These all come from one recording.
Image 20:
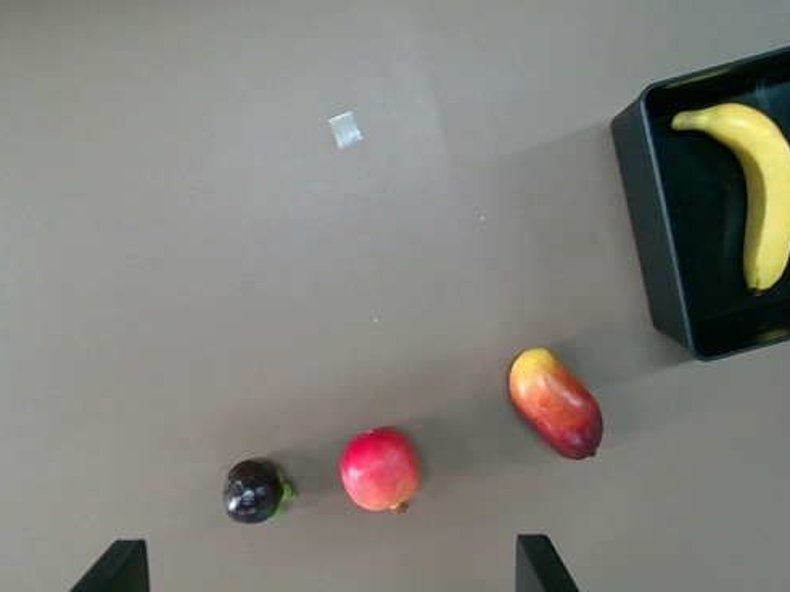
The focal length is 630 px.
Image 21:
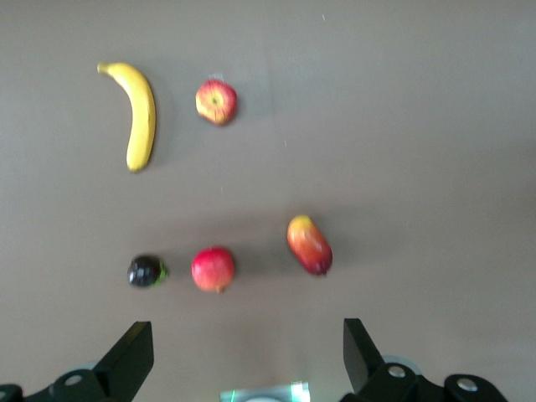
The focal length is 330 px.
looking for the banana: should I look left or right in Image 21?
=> Left
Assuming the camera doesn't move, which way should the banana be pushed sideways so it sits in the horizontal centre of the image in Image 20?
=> Left
